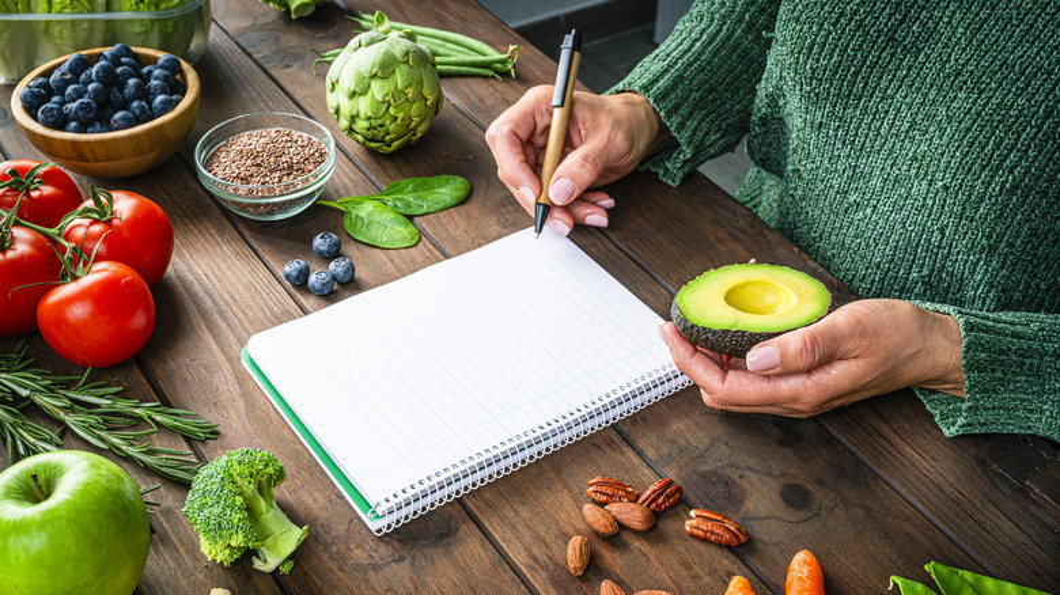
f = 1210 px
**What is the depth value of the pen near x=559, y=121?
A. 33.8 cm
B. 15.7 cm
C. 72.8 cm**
C. 72.8 cm

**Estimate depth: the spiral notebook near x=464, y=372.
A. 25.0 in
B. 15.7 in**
A. 25.0 in

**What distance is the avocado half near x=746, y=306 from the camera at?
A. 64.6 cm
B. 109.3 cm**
A. 64.6 cm

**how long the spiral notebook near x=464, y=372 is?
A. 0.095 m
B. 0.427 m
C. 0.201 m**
C. 0.201 m

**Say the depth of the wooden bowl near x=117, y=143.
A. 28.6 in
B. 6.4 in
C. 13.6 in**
A. 28.6 in

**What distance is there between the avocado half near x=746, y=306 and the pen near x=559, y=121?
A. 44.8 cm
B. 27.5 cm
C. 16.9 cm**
C. 16.9 cm

